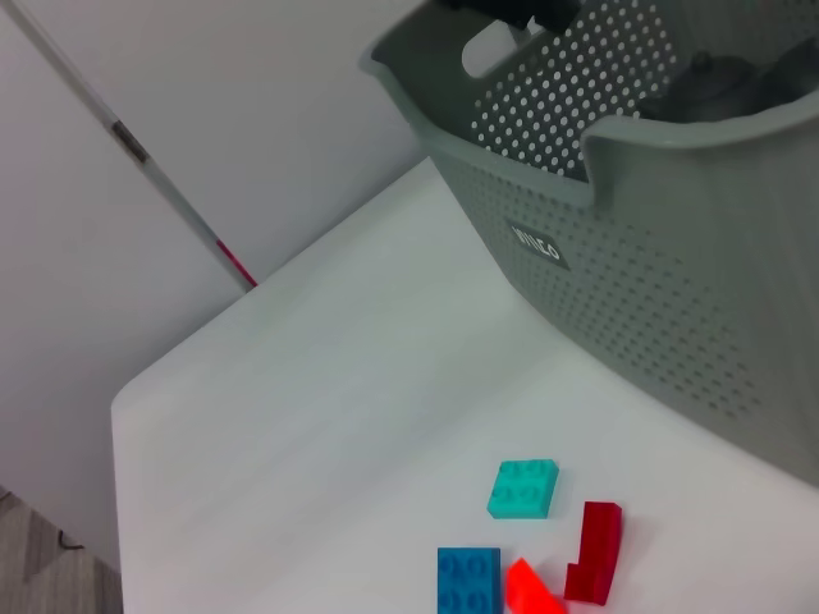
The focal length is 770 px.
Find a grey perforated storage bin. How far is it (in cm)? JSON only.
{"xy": [669, 255], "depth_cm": 27.4}
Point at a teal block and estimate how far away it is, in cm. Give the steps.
Position in the image: (525, 485)
Opposite edges: (493, 489), (553, 489)
Size in pixels = 553 - 493 = 60 px
Real size ≈ 3.2 cm
Distance from the camera = focal length * real size / size in pixels = 770 * 3.2 / 60 = 41.1 cm
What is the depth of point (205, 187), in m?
0.786
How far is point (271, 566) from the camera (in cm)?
48.0
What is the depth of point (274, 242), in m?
0.835
